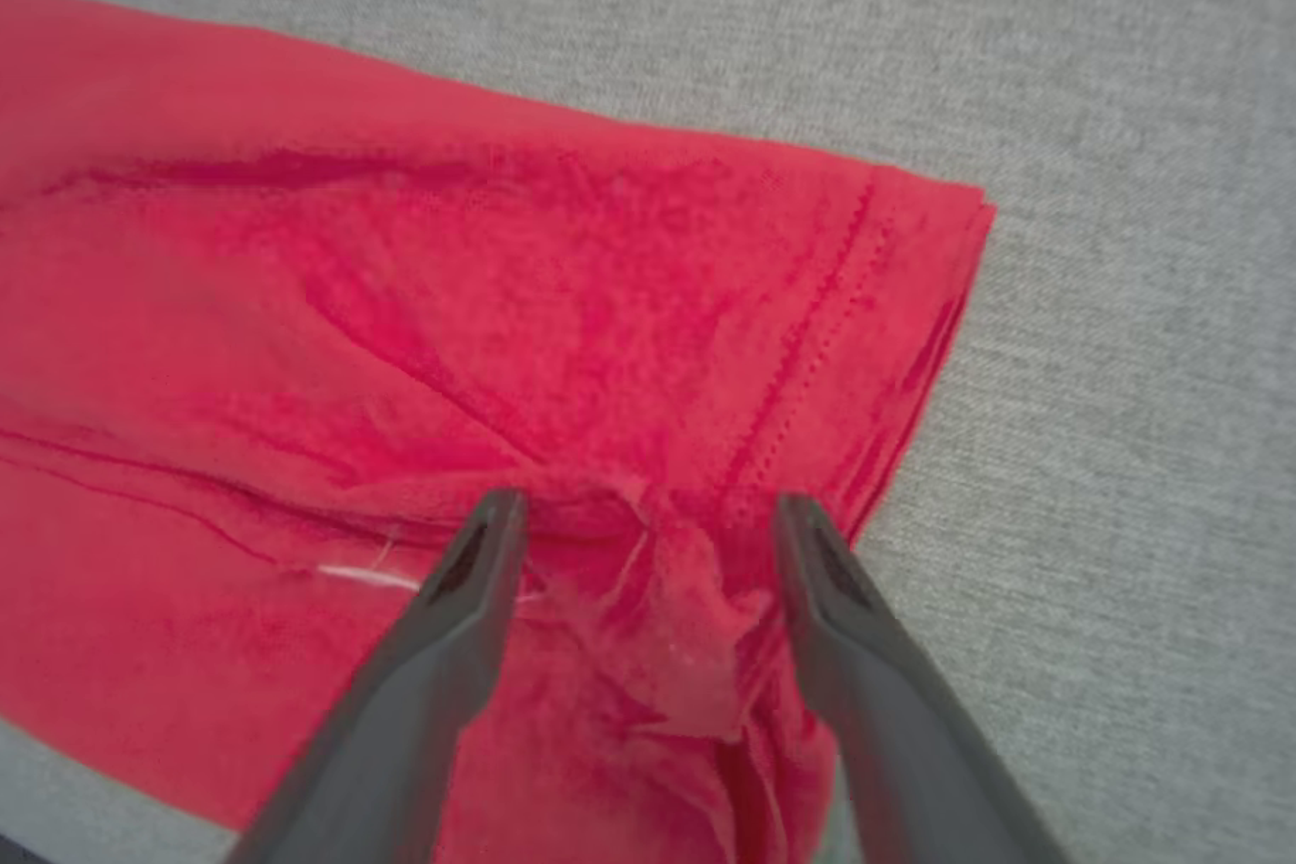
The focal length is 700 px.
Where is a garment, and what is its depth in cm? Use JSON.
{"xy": [204, 288], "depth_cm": 13.7}
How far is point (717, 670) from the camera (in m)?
0.108
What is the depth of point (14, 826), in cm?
13.9
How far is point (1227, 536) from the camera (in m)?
0.103
